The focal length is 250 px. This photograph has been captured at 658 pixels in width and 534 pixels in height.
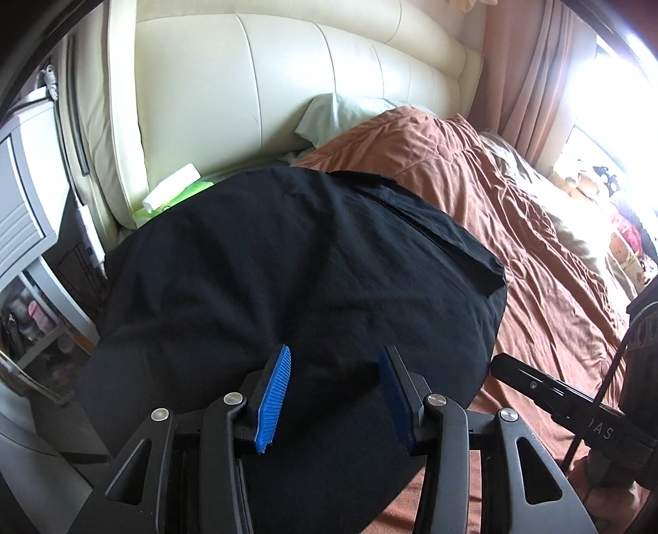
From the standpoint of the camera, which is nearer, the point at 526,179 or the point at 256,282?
the point at 256,282

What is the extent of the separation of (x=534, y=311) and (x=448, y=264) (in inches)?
17.56

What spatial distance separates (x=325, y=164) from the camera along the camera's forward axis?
472 millimetres

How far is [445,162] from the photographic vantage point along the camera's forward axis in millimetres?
479

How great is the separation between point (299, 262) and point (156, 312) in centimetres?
8.7

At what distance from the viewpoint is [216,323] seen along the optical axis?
4.56 inches

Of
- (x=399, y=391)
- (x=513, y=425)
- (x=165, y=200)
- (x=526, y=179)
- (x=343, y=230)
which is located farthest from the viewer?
(x=526, y=179)

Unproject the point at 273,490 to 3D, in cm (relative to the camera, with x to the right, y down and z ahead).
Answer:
(-2.3, 8.3, 7.5)

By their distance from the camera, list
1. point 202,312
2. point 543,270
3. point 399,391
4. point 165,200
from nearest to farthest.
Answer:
point 399,391, point 202,312, point 165,200, point 543,270

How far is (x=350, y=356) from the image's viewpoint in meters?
0.114

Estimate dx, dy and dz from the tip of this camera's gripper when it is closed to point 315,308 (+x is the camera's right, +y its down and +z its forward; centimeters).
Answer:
(-0.7, -2.3, -0.2)

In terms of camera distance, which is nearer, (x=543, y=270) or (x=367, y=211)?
(x=367, y=211)

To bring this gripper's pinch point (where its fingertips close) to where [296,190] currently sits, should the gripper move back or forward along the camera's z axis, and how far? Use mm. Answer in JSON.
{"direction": "forward", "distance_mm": 54}

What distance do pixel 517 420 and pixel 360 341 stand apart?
80 mm

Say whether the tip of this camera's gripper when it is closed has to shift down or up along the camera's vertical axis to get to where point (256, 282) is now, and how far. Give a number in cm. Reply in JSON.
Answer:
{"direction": "up", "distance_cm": 3.6}

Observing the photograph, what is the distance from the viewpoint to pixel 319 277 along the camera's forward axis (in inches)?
5.47

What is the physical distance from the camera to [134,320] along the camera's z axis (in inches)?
4.26

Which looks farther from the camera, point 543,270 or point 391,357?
point 543,270

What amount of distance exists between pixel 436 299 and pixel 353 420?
0.273 ft

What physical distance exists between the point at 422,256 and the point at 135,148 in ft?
1.444

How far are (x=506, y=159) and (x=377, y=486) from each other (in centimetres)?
118.5

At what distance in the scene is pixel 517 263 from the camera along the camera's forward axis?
0.485m

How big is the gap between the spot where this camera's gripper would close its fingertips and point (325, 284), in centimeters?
3.6

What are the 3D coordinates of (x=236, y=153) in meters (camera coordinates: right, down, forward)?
(-0.204, -0.288, 0.473)

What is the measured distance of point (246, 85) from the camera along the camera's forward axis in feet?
1.222

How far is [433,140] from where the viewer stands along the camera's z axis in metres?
0.486

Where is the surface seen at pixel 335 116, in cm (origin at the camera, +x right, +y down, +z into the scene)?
(1.4, -38.9, 49.3)
